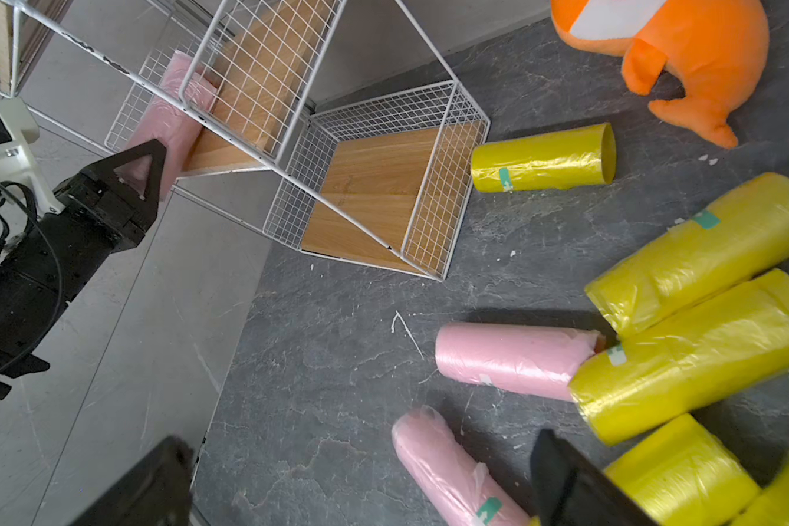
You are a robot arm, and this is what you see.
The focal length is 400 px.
The gap from the gripper tips to the outermost pink roll located at (486, 520) is around 10.4 inches.
